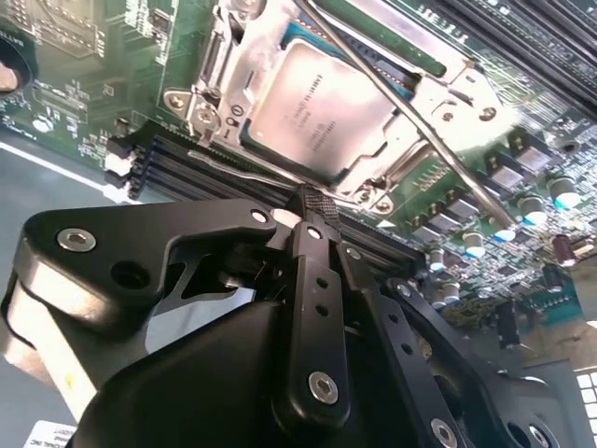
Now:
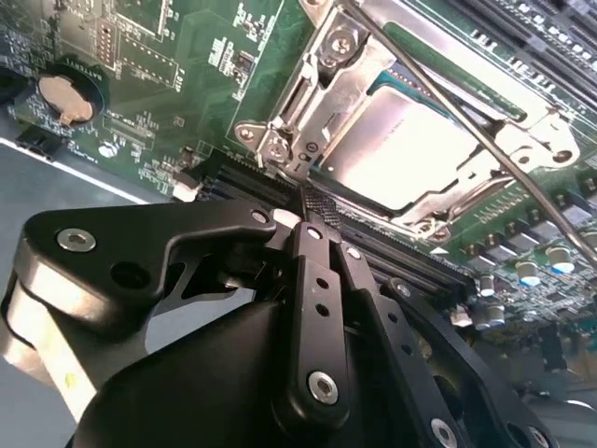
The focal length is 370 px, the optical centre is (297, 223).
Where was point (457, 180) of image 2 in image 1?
[386, 142]
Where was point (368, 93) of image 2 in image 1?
[282, 48]
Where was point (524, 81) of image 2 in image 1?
[437, 31]
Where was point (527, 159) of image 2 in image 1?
[451, 116]
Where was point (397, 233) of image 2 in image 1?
[341, 206]
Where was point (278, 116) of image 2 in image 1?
[199, 78]
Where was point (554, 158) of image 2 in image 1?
[481, 117]
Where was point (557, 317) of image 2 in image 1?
[511, 293]
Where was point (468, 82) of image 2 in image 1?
[382, 34]
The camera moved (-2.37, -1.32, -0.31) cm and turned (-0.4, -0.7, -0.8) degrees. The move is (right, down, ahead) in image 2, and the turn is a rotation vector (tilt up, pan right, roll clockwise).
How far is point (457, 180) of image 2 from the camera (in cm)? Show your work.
Match in image 1: (386, 142)
Lens distortion: small
Corrected for the turn = (386, 142) rotated by (0.4, 0.7, 0.8) degrees = (392, 140)
Shift in x = 392 - 457 = -65 px
Pixels from centre = 392 - 297 = 95 px
Depth = (focal length × move right - pixels from centre × move ahead) / shift = (370 × (-2.37) - 95 × (-0.31)) / (-65) = (-876.9 - (-29.45)) / (-65) = -847.45 / (-65) = 13.0 cm
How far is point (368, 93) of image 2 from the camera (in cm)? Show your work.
Match in image 1: (282, 48)
Lens distortion: small
Corrected for the turn = (282, 48) rotated by (0.4, 0.7, 0.8) degrees = (289, 45)
Shift in x = 289 - 368 = -79 px
Pixels from centre = 289 - 297 = -8 px
Depth = (focal length × move right - pixels from centre × move ahead) / shift = (370 × (-2.37) - (-8) × (-0.31)) / (-79) = (-876.9 - 2.48) / (-79) = -879.38 / (-79) = 11.1 cm
